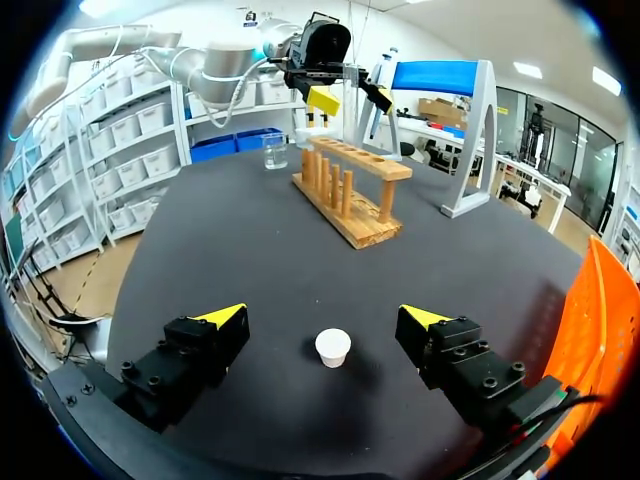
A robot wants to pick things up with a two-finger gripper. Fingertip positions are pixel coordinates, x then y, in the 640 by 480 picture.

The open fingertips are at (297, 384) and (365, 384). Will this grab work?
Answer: No

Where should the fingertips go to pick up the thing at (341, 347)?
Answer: [[301, 353], [364, 354]]

